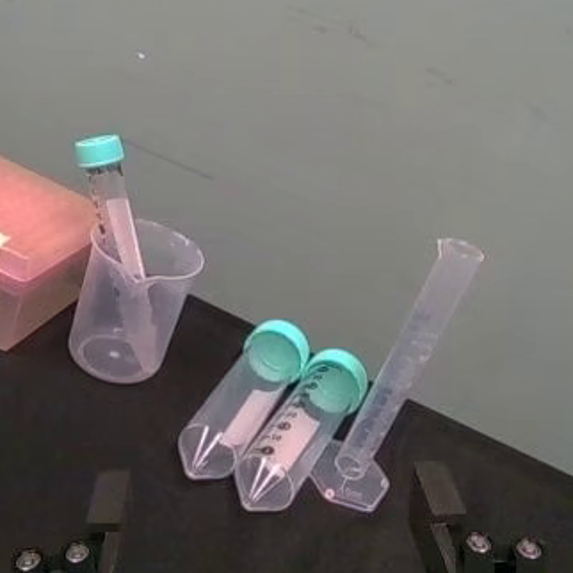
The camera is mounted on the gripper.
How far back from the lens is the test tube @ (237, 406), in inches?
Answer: roughly 13.8 inches
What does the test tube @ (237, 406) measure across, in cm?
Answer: roughly 3.0 centimeters
